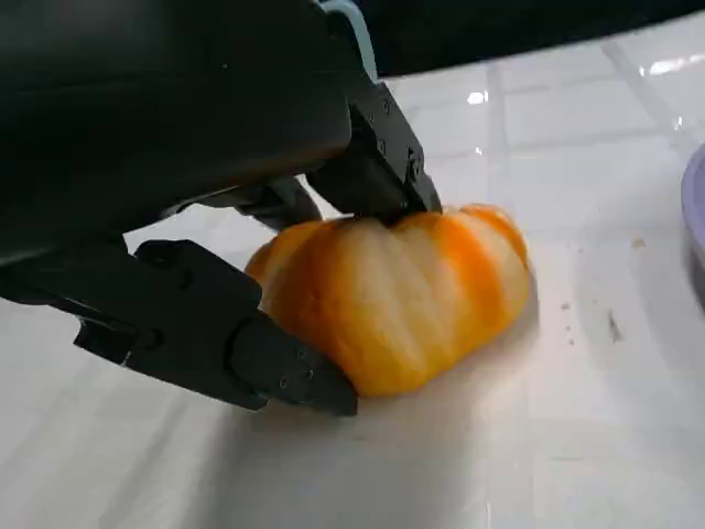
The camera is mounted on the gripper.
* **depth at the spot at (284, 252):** 14 centimeters.
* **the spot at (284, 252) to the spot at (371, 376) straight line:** 5 centimeters.
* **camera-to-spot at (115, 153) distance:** 6 centimeters.
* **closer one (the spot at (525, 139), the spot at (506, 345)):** The spot at (506, 345).
